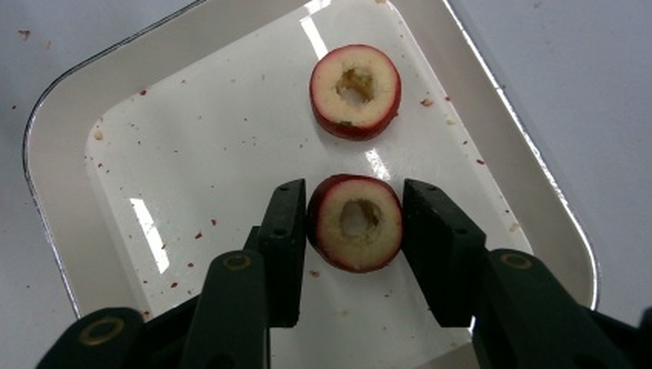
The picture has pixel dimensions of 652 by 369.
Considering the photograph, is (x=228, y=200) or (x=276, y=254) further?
(x=228, y=200)

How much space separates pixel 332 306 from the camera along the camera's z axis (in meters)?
0.114

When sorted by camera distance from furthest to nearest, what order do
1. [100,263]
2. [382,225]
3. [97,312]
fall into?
[100,263], [382,225], [97,312]

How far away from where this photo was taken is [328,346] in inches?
4.47

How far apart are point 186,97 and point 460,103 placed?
0.329ft

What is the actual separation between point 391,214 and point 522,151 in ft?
0.148

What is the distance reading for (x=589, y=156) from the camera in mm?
114

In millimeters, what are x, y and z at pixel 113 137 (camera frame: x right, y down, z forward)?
(-82, -18, 129)

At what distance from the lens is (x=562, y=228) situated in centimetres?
9.9

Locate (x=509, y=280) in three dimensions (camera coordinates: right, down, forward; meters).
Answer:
(0.033, 0.017, 0.060)

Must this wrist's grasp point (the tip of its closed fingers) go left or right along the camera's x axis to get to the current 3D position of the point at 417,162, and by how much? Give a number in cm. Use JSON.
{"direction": "right", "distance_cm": 2.3}

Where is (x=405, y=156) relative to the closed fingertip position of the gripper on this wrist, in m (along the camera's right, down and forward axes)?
(0.019, -0.016, 0.005)

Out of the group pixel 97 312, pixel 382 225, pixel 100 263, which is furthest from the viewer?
pixel 100 263

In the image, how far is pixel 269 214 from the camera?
0.080 meters

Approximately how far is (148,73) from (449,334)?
0.469ft

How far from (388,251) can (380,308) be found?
0.094ft

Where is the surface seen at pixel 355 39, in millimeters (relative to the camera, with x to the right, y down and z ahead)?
(11, -54, 123)

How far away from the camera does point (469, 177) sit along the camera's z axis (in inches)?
4.52

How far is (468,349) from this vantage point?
0.108m

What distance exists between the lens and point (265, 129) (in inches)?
4.83

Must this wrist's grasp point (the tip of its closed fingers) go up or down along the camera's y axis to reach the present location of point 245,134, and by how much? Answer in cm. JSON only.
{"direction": "up", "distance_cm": 2.5}

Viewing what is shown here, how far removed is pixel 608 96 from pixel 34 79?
0.723 ft

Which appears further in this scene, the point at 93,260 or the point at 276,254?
the point at 93,260

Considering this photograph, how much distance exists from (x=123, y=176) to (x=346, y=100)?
0.089 m

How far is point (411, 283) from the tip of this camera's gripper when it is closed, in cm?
3.4

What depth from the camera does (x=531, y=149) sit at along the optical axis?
0.321ft
